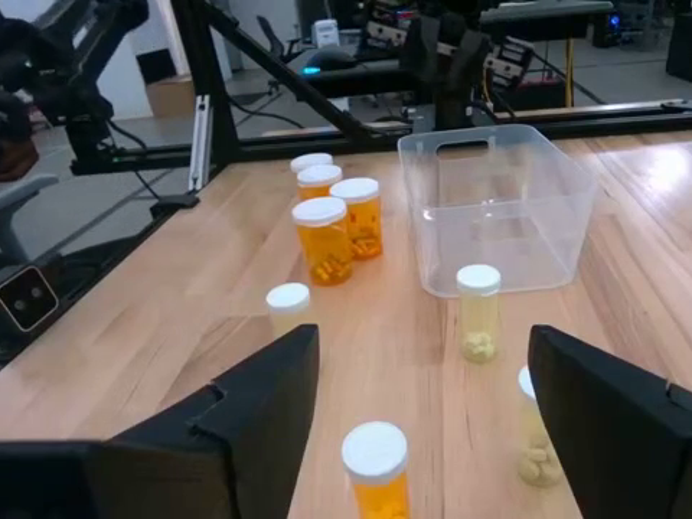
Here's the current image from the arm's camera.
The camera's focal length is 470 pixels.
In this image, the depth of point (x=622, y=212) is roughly 441mm.
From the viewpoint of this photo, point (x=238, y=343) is 336mm away.
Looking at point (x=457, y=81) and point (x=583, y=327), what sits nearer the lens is point (x=583, y=327).
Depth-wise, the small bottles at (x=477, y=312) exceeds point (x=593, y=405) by 201mm.
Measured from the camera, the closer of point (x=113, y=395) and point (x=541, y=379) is point (x=541, y=379).
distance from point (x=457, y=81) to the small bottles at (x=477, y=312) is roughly 296mm
